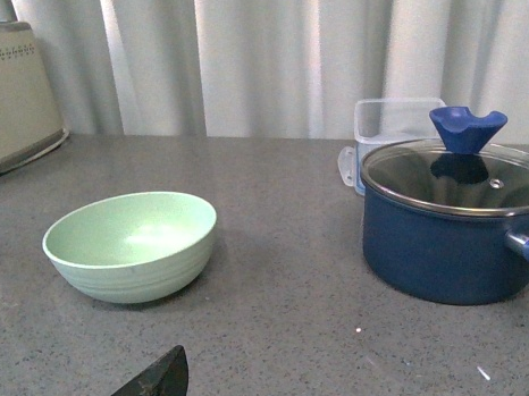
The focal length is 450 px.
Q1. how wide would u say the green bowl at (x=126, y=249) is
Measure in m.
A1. 0.127

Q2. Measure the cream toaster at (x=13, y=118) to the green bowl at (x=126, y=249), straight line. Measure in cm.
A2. 40.5

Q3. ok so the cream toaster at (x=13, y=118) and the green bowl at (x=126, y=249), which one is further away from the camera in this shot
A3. cream toaster

